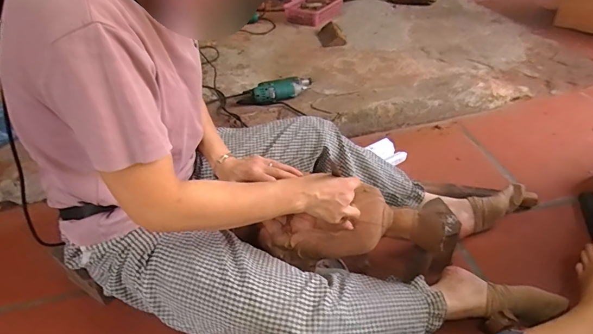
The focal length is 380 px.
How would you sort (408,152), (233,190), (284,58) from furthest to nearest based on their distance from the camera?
1. (284,58)
2. (408,152)
3. (233,190)

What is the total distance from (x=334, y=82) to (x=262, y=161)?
744mm

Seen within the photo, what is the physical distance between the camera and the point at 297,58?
1.561 meters

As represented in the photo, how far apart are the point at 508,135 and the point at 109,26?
112.4 cm

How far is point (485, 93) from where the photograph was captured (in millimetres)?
1229

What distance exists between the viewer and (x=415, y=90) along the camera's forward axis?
1192 mm

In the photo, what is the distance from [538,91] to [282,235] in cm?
112.0

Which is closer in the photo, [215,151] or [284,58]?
[215,151]

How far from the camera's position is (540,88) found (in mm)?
1323

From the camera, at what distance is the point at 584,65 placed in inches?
56.57

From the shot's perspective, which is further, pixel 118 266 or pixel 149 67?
pixel 118 266

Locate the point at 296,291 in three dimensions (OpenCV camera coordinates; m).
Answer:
(0.000, 0.190, 0.579)

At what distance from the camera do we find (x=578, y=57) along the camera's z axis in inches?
58.31

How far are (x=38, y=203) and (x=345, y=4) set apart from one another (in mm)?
1613

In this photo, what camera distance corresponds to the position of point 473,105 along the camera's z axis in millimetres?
1235

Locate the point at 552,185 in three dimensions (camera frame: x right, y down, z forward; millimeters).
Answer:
(675, 49, 1004)

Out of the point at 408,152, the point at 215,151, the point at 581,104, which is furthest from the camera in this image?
the point at 581,104

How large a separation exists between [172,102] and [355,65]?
1043mm

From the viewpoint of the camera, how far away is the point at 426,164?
1057mm

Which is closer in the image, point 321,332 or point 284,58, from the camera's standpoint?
point 321,332

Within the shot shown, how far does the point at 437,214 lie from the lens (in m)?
0.648

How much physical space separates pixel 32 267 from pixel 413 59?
1428 mm

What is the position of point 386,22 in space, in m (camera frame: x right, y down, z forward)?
(0.421, -0.676, 1.784)
